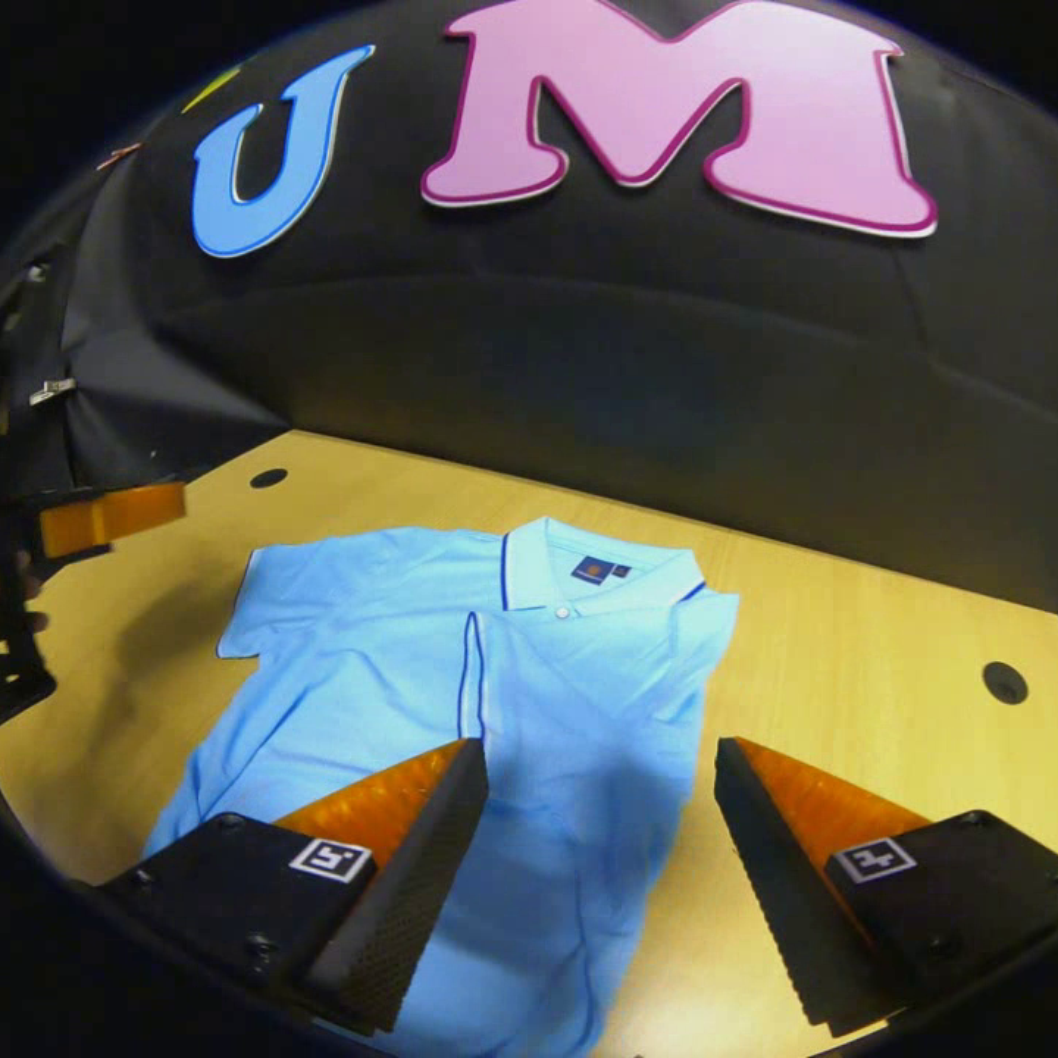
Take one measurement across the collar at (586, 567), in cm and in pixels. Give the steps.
Physical span ≈ 16.9 cm
Opposite edges: (501, 562), (701, 574)
Span in pixels = √((701 − 501)² + (574 − 562)²) = 200 px
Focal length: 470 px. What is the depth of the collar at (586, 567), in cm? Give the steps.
Distance from the camera = focal length × physical span ÷ span in pixels = 470 × 16.9 ÷ 200 = 39.7 cm
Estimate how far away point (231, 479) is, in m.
0.48
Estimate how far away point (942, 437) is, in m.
0.28
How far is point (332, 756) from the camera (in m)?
0.21
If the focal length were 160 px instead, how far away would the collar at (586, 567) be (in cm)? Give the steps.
Distance from the camera = focal length × physical span ÷ span in pixels = 160 × 16.9 ÷ 200 = 13.5 cm
